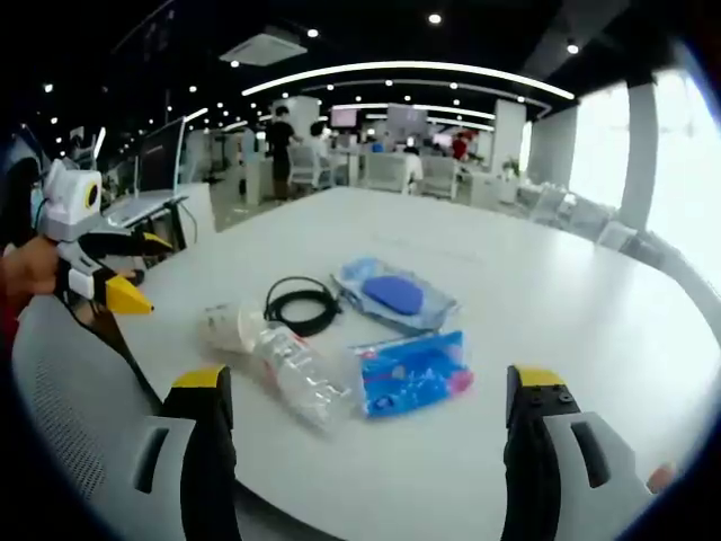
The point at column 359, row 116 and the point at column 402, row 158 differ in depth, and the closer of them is the point at column 402, row 158.
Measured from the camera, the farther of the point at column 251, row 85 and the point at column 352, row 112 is the point at column 251, row 85.
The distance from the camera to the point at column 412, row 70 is 12.1 feet.
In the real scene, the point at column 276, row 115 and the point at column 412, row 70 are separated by 9.9 feet, point to point.
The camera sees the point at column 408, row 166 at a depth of 7.9 feet.
